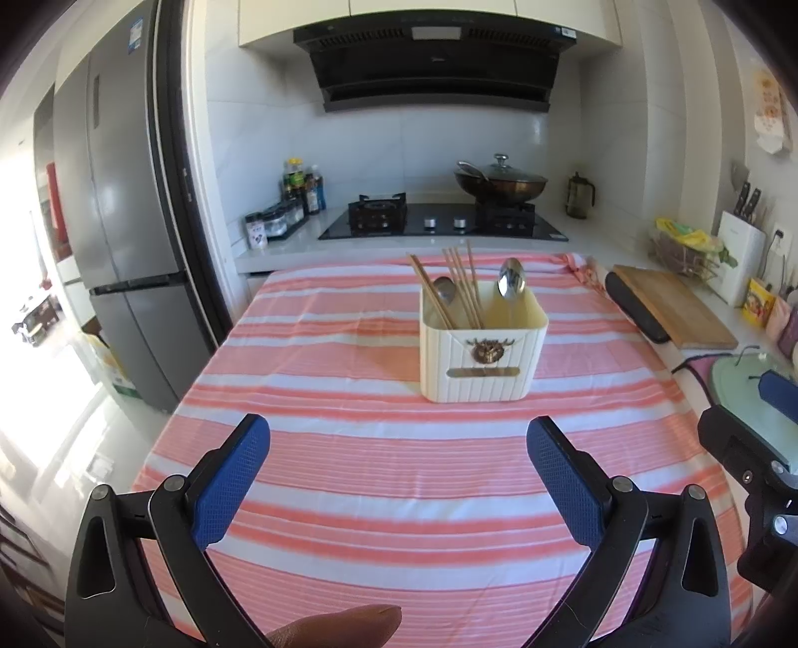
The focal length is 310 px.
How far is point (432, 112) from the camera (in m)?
1.02
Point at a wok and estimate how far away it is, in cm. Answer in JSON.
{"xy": [499, 183], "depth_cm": 80.5}
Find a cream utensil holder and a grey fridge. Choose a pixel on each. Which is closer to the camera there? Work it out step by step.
Cream utensil holder: pixel (467, 365), depth ≈ 37.8 cm
Grey fridge: pixel (167, 340), depth ≈ 98.4 cm
Compare the depths: 37.8 < 98.4
Closer: cream utensil holder
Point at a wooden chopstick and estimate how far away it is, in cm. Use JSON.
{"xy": [428, 286], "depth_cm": 44.4}
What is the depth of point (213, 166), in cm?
65.9
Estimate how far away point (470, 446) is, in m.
0.36
